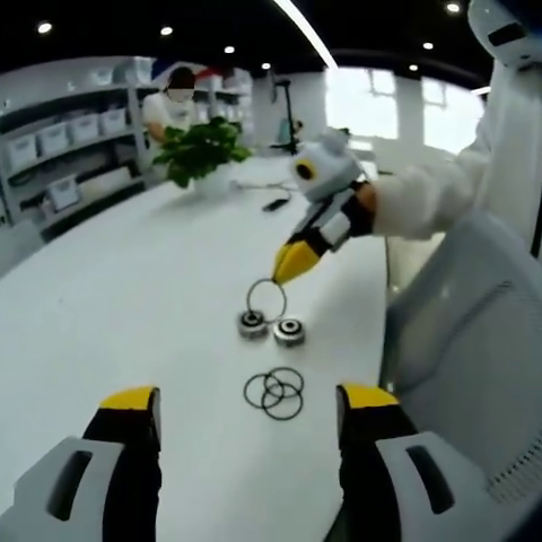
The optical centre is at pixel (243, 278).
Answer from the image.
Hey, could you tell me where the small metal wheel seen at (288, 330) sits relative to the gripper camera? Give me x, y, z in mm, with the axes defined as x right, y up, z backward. (53, -64, -285)
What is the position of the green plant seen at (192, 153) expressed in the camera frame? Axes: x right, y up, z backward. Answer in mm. (-178, 423, -724)
